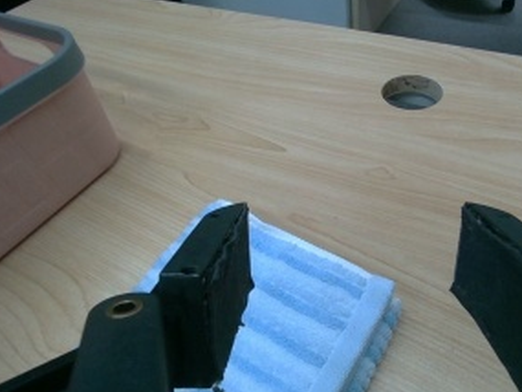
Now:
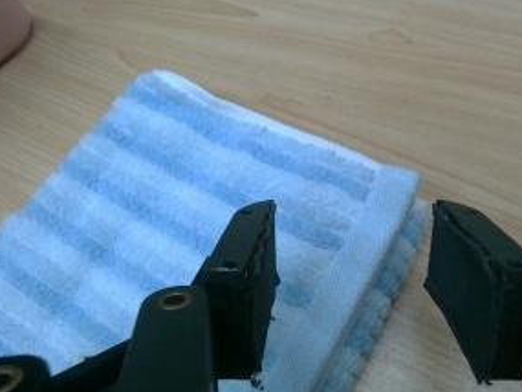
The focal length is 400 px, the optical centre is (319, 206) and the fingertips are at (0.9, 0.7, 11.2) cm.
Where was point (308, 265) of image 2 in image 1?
[324, 340]
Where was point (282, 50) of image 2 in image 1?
[304, 179]
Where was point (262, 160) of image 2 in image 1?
[294, 267]
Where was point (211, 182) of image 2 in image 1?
[259, 280]
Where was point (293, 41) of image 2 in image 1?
[312, 172]
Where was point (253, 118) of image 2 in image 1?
[288, 237]
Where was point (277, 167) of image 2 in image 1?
[303, 272]
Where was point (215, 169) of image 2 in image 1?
[262, 271]
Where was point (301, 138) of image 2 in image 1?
[319, 253]
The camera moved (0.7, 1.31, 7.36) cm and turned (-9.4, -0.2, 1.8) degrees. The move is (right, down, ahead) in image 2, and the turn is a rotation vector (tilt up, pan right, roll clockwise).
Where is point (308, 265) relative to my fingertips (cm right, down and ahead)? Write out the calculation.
Match in image 1: (324, 340)
Lens distortion: small
Without the rotation = (324, 340) rotated by (9.4, 0.2, -1.8) degrees = (328, 270)
Parallax in x = 328 - 308 = 20 px
Pixels from centre = 328 - 319 = 9 px
Depth = (focal length * move right - pixels from centre * move ahead) / parallax = (400 * 0.7 - 9 * 7.36) / 20 = (280 - 66.24) / 20 = 213.76 / 20 = 10.7 cm
Right of the camera = (x - centre x) * depth / focal length = (308 - 319) * 10.7 / 400 = -0.3 cm
Down from the camera = (y - centre y) * depth / focal length = (265 - 206) * 10.7 / 400 = 1.6 cm
From the fingertips = (right, down, depth) - fingertips = (-0.3, 1.6, 10.7) - (0.9, 0.7, 11.2) = (-1.2, 0.9, -0.5) cm
Between the fingers? yes
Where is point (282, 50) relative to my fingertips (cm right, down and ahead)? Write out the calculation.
Match in image 1: (304, 179)
Lens distortion: small
Without the rotation = (304, 179) rotated by (9.4, 0.2, -1.8) degrees = (303, 112)
Parallax in y = 112 - 50 = 62 px
Pixels from centre = 112 - 206 = -94 px
Depth = (focal length * move down - pixels from centre * move ahead) / parallax = (400 * 1.31 - (-94) * 7.36) / 62 = (524 - (-691.84)) / 62 = 1215.84 / 62 = 19.6 cm
Right of the camera = (x - centre x) * depth / focal length = (282 - 319) * 19.6 / 400 = -1.8 cm
Down from the camera = (y - centre y) * depth / focal length = (50 - 206) * 19.6 / 400 = -7.6 cm
From the fingertips = (right, down, depth) - fingertips = (-1.8, -7.6, 19.6) - (0.9, 0.7, 11.2) = (-2.7, -8.3, 8.4) cm
Between the fingers? no
